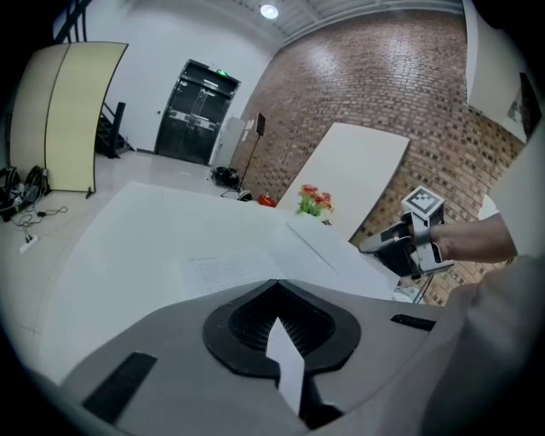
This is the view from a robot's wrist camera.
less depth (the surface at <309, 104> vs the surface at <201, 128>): The surface at <309, 104>
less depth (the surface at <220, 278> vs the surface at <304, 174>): The surface at <220, 278>
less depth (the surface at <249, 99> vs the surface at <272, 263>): The surface at <272, 263>
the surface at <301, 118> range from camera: 1.78 metres
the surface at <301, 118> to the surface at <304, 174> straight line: 1.17 metres
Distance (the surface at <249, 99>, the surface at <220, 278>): 5.56 metres
